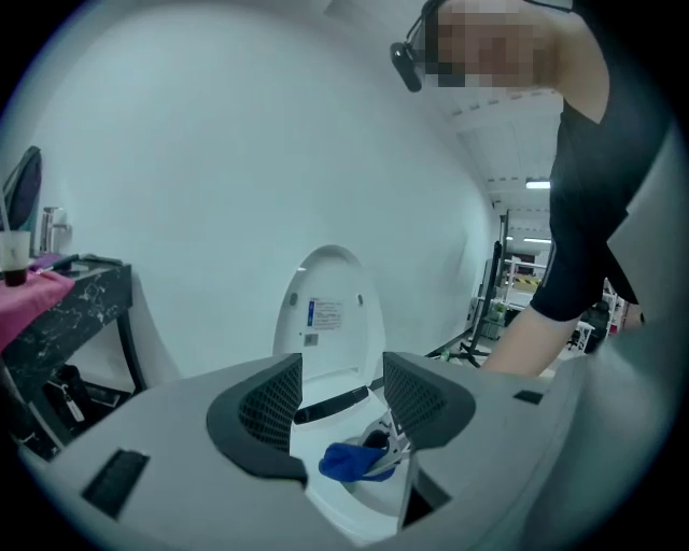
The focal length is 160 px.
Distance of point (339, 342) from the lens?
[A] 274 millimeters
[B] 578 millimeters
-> [B]
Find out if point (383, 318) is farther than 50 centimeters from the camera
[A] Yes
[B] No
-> [A]
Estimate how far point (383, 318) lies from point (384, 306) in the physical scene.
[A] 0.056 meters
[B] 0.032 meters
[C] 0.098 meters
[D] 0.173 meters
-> [A]
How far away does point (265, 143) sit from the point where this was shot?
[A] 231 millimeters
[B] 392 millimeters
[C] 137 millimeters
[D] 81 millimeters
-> [B]
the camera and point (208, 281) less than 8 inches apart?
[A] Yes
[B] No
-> [B]
